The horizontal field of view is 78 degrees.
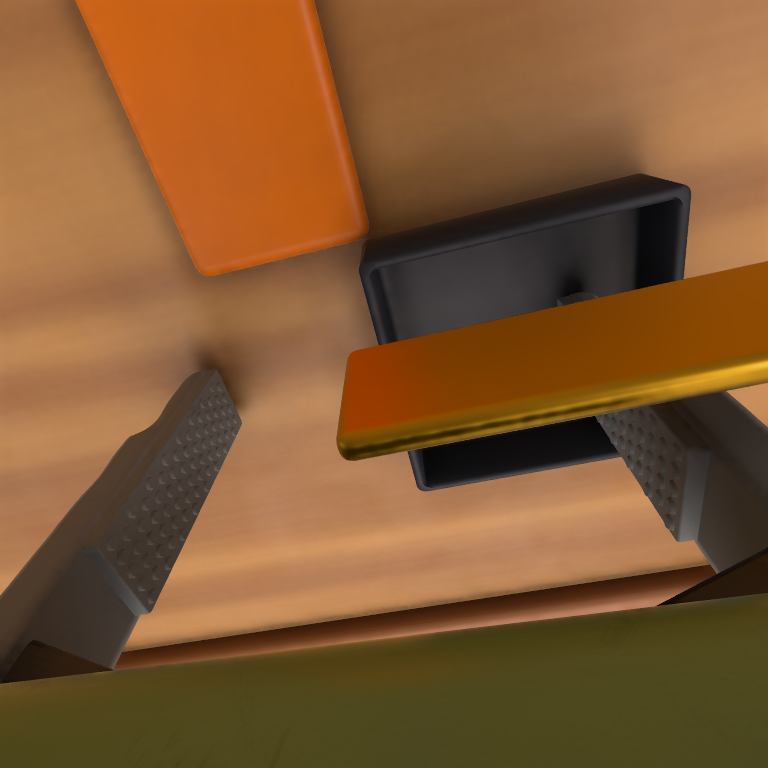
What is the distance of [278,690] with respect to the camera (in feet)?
0.143

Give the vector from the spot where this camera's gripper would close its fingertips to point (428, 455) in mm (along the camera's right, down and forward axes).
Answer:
(15, 30, 17)

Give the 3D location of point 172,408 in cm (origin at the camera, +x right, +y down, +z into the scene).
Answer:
(-5.8, 0.7, 12.9)

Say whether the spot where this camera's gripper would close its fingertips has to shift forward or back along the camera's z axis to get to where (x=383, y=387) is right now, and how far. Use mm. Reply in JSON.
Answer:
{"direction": "back", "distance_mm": 74}

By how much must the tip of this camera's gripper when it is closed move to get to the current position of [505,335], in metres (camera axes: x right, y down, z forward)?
(0.019, -0.002, -0.069)

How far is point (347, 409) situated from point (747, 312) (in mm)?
58

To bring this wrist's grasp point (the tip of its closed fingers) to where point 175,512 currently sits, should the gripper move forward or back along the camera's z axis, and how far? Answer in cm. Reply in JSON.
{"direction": "back", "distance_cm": 3.3}

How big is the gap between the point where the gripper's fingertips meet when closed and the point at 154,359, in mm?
75

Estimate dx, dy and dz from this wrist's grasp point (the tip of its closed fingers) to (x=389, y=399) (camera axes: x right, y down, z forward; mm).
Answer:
(0, 8, -78)

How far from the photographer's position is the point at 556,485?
0.589 feet

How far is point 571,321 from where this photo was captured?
0.076m

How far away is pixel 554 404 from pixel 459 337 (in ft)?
0.079

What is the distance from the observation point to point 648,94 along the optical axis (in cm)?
11.4

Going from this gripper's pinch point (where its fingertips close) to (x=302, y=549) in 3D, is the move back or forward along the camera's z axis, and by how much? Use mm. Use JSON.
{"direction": "forward", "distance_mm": 51}

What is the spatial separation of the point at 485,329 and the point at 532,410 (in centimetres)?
2.3

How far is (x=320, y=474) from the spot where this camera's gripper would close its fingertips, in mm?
56

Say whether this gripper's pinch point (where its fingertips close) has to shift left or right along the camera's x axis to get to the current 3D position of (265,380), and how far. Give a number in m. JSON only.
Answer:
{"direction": "left", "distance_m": 0.040}

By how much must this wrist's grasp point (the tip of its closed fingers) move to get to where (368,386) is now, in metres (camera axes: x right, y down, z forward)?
(-0.003, 0.006, -0.073)

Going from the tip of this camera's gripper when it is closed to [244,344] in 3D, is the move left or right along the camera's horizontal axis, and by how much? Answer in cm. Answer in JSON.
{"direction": "left", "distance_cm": 4.5}

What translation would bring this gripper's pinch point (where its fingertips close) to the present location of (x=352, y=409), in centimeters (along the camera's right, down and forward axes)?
(-0.5, 0.9, -7.8)
